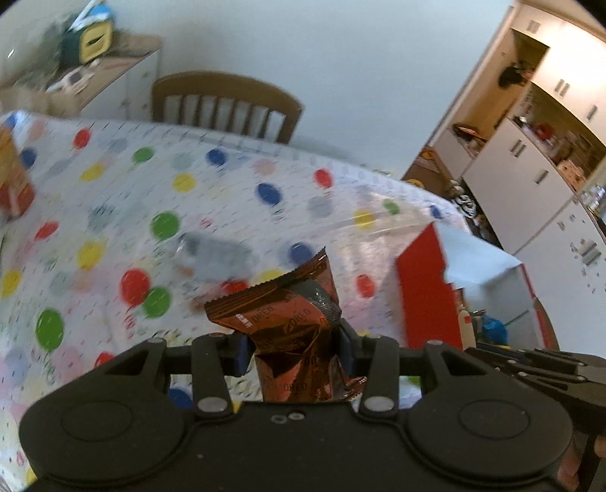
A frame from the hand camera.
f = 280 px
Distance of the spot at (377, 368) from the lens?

8 cm.

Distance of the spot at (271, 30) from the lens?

79 cm.

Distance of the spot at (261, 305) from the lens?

13 cm.

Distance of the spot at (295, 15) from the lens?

74 cm.

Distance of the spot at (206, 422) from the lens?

5 cm.

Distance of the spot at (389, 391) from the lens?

7 cm.

